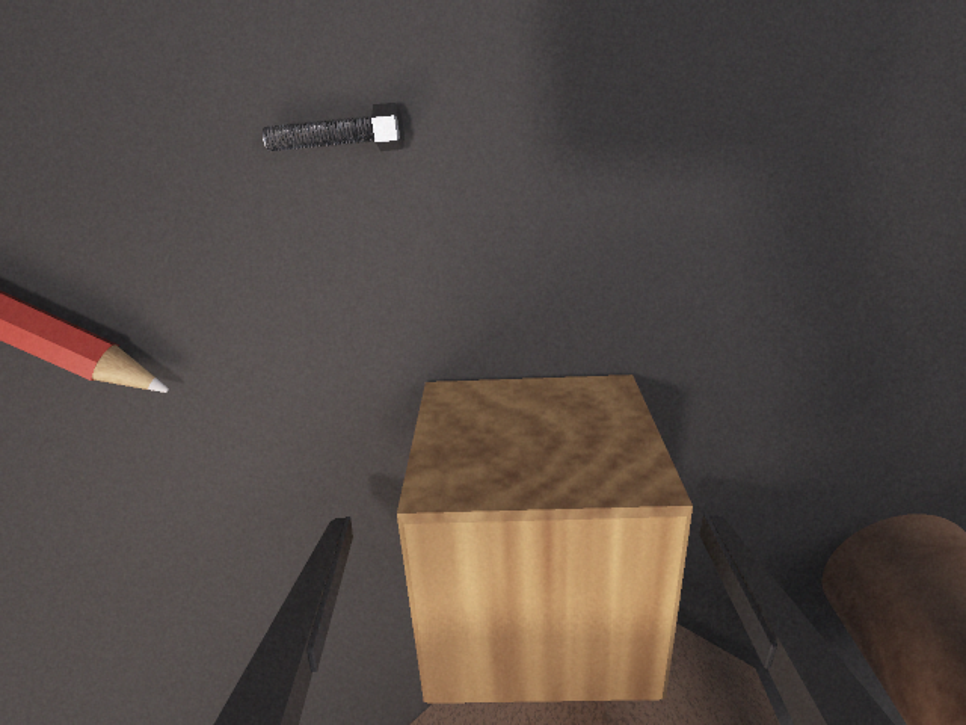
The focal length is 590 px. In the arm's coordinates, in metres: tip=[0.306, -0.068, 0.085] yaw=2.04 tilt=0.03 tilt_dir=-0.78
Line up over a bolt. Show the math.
Bolt: at (341, 132)
Where the gripper would land: (523, 478)
Offset right in the picture: about -0.032 m
Offset up in the picture: about 0.072 m
Picture right, in the arm's axes = (cos(yaw), sin(yaw)) = (cos(2.04), sin(2.04)) = (-0.452, 0.892)
Picture up, in the arm's axes = (-sin(yaw), cos(yaw)) = (-0.892, -0.452)
Move = offset right * picture right + offset up * picture up = -0.032 * (-0.452, 0.892) + 0.072 * (-0.892, -0.452) = (-0.050, -0.061) m
Goal = tip + move = (0.306, -0.068) + (-0.050, -0.061) = (0.256, -0.129) m
Length of the move = sqrt((-0.050)^2 + (-0.061)^2) = 0.079 m
Lined up already (within 0.02 m)? 0.079 >= 0.02, so no
